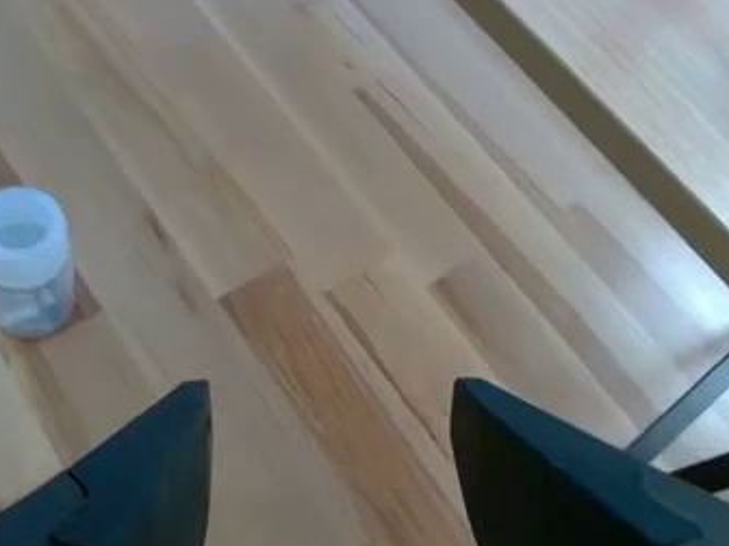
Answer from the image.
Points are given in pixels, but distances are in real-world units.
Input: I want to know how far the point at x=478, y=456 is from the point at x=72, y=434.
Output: 8.0 inches
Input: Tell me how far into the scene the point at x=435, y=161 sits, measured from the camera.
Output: 14.9 inches
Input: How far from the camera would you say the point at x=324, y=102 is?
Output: 14.7 inches
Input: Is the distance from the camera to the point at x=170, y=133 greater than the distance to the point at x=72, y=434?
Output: yep
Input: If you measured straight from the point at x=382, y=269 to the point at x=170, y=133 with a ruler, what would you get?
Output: 4.8 inches
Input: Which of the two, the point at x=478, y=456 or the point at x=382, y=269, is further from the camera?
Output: the point at x=382, y=269
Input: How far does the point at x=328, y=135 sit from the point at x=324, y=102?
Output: 0.8 inches
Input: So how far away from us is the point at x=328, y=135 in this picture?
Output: 14.3 inches
